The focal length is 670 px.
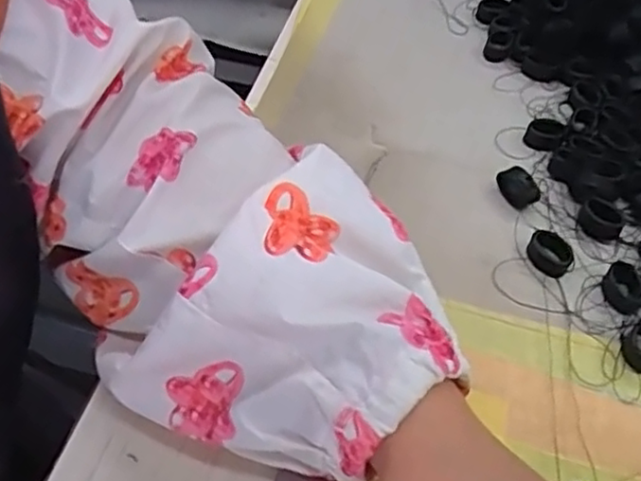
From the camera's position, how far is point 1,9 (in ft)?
0.741

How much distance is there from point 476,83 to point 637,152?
93mm

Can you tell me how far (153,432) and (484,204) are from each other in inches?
7.19

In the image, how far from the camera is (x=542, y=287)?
0.297m

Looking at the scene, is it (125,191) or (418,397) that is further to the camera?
(125,191)

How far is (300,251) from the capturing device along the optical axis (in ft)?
0.692

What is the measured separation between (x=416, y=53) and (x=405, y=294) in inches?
8.91

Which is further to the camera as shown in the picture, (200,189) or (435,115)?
(435,115)

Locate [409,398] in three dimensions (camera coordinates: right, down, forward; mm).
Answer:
(26, 46, 196)

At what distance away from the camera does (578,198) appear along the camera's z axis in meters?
0.324

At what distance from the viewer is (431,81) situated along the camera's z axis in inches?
15.29

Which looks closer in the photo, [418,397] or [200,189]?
[418,397]

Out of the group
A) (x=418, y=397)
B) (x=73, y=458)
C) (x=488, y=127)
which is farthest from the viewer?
(x=488, y=127)

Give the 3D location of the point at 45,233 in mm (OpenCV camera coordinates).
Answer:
(-108, -3, 264)

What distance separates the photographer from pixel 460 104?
37.4 centimetres

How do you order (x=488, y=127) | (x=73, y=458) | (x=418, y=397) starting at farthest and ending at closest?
(x=488, y=127) > (x=73, y=458) > (x=418, y=397)

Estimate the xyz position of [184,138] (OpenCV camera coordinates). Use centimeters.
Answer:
(-4.9, -3.7, 24.3)

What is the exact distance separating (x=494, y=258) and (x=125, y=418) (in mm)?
169

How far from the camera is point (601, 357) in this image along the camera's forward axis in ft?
0.906

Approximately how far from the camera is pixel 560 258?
301 mm

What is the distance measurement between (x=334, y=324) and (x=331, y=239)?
0.118ft

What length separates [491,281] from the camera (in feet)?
0.970

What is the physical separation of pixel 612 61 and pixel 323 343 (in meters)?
0.279
